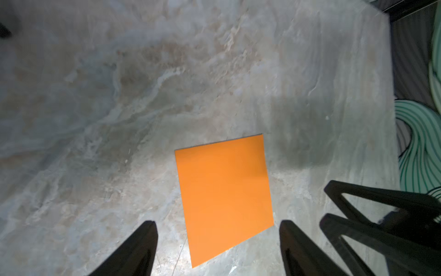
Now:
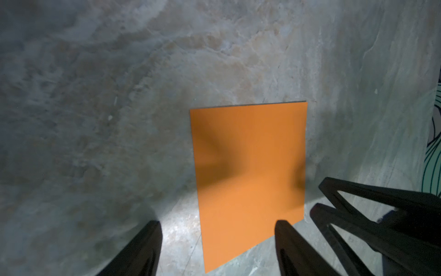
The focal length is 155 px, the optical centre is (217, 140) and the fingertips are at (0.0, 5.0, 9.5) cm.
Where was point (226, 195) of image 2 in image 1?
[205, 206]
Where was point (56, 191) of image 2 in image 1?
[95, 207]
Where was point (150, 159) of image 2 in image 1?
[150, 184]
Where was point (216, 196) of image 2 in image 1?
[197, 207]
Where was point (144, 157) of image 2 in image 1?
[146, 183]
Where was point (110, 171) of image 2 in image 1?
[126, 193]
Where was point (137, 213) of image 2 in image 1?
[142, 220]
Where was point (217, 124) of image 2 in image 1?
[194, 158]
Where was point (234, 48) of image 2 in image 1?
[202, 108]
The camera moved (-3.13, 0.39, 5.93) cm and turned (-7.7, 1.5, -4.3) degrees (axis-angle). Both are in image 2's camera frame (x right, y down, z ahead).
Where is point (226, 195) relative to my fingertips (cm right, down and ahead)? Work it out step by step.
Match in image 1: (205, 206)
Lens distortion: small
With the camera's turn undone = (205, 206) rotated by (7.7, -1.5, 4.3) degrees = (198, 182)
Shift in x = 198 − 226 = -28 px
Pixels from centre = 198 − 217 = -19 px
Depth = (focal length × move right − pixels from centre × move ahead) / shift = (155 × (-3.13) − (-19) × 5.93) / (-28) = (-485.15 − (-112.67)) / (-28) = -372.48 / (-28) = 13.3 cm
Right of the camera ≈ 0.8 cm
Down from the camera ≈ 4.4 cm
Offset = (right, down, depth) − fingertips = (0.8, 4.4, 13.3) − (0.0, 5.0, 9.5) = (0.8, -0.6, 3.8) cm
Would closing now pinch that exact spot? no
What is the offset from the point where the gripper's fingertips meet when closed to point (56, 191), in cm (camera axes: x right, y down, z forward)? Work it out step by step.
Match in image 1: (95, 207)
Lens distortion: small
With the camera's turn undone = (95, 207) rotated by (7.7, -1.5, 4.3) degrees = (90, 176)
Shift in x = 90 − 56 = 34 px
Pixels from centre = 90 − 217 = -127 px
Depth = (focal length × move right − pixels from centre × move ahead) / shift = (155 × (-3.13) − (-127) × 5.93) / 34 = (-485.15 − (-753.11)) / 34 = 267.96 / 34 = 7.9 cm
Right of the camera ≈ -8.3 cm
Down from the camera ≈ 2.4 cm
Offset = (right, down, depth) − fingertips = (-8.3, 2.4, 7.9) − (0.0, 5.0, 9.5) = (-8.3, -2.6, -1.6) cm
Would closing now pinch that exact spot? no
